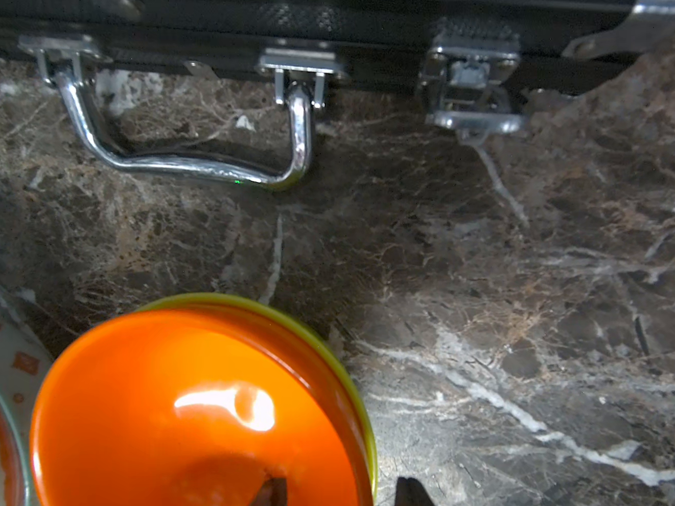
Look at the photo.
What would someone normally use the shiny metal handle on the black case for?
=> Carrying or lifting the case
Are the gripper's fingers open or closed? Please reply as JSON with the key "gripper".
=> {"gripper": "open"}
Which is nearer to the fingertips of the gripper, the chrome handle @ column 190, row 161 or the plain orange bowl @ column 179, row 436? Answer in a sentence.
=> My pick is the plain orange bowl.
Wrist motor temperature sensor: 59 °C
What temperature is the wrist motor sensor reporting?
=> 59 °C
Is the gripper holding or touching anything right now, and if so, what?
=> It doesn't appear to be holding anything
